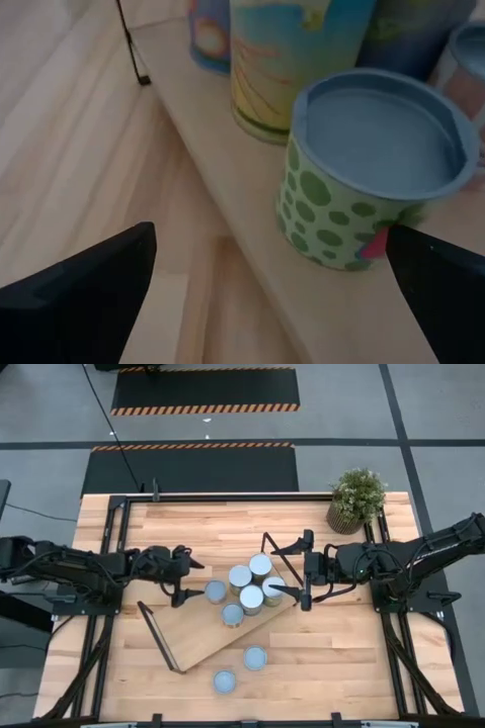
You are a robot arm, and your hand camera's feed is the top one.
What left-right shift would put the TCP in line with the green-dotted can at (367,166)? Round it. Close to 3 centimetres to the right.
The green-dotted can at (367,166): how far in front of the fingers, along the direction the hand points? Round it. About 1 centimetre, forward only.
